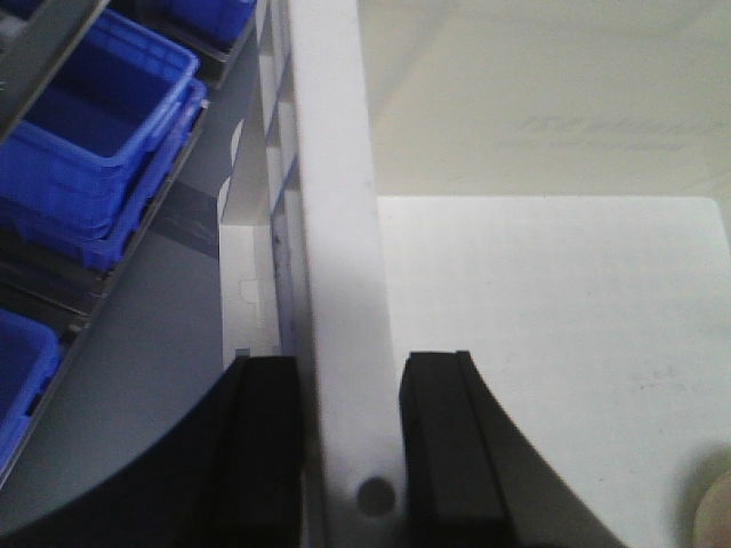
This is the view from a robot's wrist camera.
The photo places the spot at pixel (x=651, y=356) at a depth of 373 mm.
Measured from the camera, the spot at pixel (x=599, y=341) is 366 mm away.
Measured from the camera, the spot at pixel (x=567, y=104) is 279 mm away.
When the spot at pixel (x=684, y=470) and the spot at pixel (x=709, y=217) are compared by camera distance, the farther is the spot at pixel (x=709, y=217).
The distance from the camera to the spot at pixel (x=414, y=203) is 362 mm.
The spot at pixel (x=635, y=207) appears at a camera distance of 404 mm.
